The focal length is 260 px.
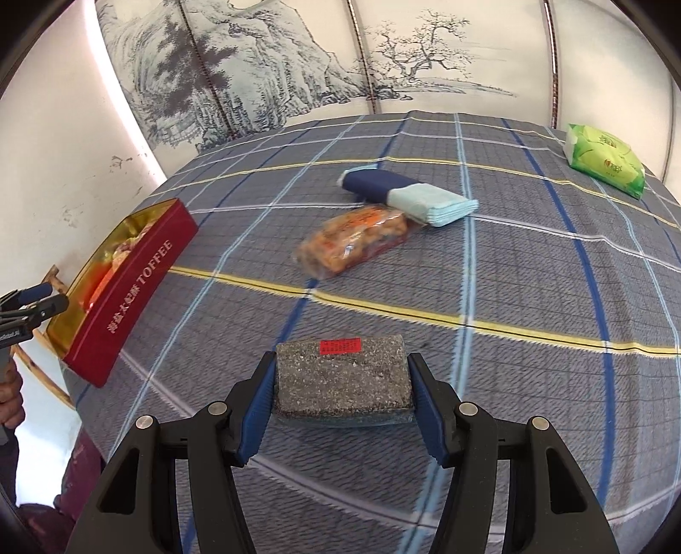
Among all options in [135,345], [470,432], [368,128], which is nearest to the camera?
[470,432]

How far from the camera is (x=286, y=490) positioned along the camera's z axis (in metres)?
0.100

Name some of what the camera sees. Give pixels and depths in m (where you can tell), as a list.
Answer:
- grey speckled block (340, 383): 0.102 m
- green packet (605, 158)

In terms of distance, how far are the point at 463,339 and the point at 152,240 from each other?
0.300 meters

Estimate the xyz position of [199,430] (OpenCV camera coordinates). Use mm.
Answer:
(-42, 42, 61)

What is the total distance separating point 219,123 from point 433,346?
0.968 m

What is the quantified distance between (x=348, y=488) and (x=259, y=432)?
5.7 cm

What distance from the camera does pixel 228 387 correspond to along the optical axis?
146mm

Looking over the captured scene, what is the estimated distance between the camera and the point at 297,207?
26.6cm

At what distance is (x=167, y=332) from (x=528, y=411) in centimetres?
26.4

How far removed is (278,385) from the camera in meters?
0.102

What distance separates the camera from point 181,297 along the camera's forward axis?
21.5 cm

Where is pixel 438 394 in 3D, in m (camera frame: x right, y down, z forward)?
(0.033, 0.036, 0.080)

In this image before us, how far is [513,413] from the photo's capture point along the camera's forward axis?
0.329ft

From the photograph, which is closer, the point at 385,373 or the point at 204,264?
the point at 385,373

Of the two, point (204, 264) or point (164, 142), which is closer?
point (204, 264)

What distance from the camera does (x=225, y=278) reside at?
21.6 centimetres

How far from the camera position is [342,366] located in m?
0.107
